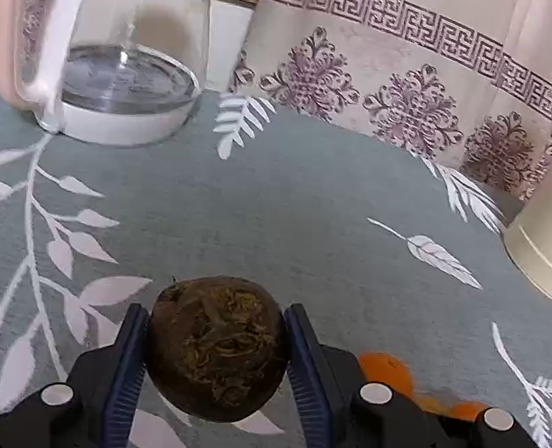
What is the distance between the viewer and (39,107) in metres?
0.270

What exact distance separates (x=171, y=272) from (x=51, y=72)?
0.177m

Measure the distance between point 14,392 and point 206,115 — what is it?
0.315 m

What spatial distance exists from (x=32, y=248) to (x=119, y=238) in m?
0.051

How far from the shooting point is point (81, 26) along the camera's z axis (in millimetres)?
251

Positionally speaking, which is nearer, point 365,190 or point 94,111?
point 94,111

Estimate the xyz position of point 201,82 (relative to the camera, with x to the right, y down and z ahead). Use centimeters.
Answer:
(-6.7, -13.2, 37.0)

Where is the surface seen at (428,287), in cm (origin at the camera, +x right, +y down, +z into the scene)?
(11.5, 4.7, 29.7)

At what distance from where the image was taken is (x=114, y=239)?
0.225 metres

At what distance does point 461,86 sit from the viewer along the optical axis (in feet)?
1.641

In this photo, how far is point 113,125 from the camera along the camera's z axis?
0.965 feet

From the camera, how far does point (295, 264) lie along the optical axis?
10.47 inches

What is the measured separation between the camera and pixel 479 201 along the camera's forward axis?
47.3 centimetres

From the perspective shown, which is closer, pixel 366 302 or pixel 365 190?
pixel 366 302

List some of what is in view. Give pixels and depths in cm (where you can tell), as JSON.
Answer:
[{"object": "glass kettle", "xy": [115, 39]}, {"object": "dark round fruit", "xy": [215, 357], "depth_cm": 10.0}, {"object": "grey tablecloth", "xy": [285, 202], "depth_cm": 31.8}]

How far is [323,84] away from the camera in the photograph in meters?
0.517

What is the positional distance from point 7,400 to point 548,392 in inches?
13.49

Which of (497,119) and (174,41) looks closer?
(174,41)
